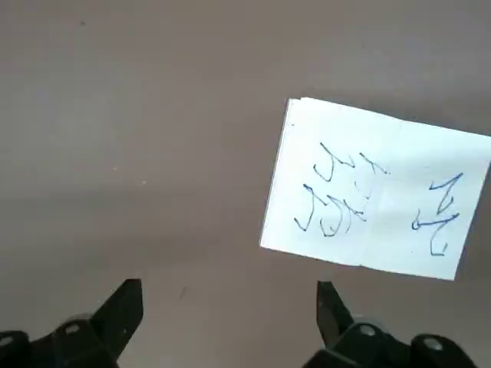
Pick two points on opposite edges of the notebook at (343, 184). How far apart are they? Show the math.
Physical span ≈ 28.6 cm
Edges: (273, 170), (474, 212)
Span in pixels = √((474 - 273)² + (212 - 170)²) = 205 px
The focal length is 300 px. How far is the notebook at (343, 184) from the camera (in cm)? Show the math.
Distance = focal length · physical span / span in pixels = 300 · 28.6 / 205 = 41.9 cm
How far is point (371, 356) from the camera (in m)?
0.083
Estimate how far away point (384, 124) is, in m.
0.390
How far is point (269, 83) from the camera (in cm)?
39.3
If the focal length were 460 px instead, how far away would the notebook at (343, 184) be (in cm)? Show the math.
Distance = focal length · physical span / span in pixels = 460 · 28.6 / 205 = 64.2 cm
